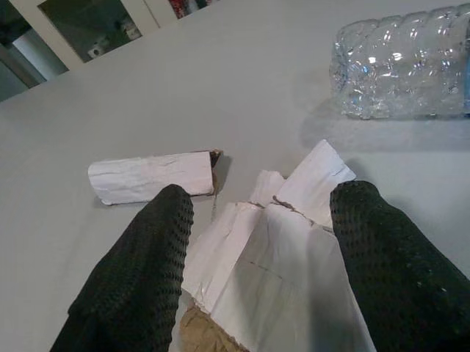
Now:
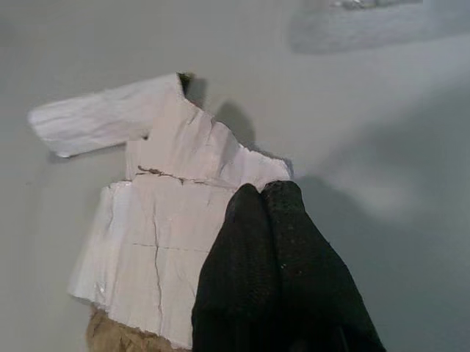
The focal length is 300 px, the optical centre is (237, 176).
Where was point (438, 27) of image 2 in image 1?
[405, 143]
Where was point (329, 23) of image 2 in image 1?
[330, 127]
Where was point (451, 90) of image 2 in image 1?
[406, 189]
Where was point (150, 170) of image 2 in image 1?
moved
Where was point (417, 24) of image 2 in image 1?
[391, 138]
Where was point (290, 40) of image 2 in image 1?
[300, 135]
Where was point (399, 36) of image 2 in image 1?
[377, 144]
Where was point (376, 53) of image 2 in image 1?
[359, 155]
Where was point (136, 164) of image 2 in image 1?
moved
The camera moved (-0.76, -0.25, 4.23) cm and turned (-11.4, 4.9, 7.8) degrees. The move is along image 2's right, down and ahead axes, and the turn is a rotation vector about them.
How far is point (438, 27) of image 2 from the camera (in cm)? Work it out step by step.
Same point in image 1: (405, 143)
Lens distortion: small
Without the rotation = (405, 143) rotated by (11.4, -4.9, -7.8) degrees = (370, 62)
Parallax in x = 370 − 438 = -68 px
Pixels from centre = 370 − 237 = 133 px
Depth = (focal length × move right − pixels from centre × move ahead) / parallax = (300 × (-0.76) − 133 × 4.23) / (-68) = (-228 − 562.59) / (-68) = -790.59 / (-68) = 11.6 cm
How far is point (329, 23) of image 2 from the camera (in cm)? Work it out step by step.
Same point in image 1: (330, 127)
Lens distortion: small
Without the rotation = (330, 127) rotated by (11.4, -4.9, -7.8) degrees = (295, 54)
Parallax in x = 295 − 329 = -34 px
Pixels from centre = 295 − 237 = 58 px
Depth = (focal length × move right − pixels from centre × move ahead) / parallax = (300 × (-0.76) − 58 × 4.23) / (-34) = (-228 − 245.34) / (-34) = -473.34 / (-34) = 13.9 cm
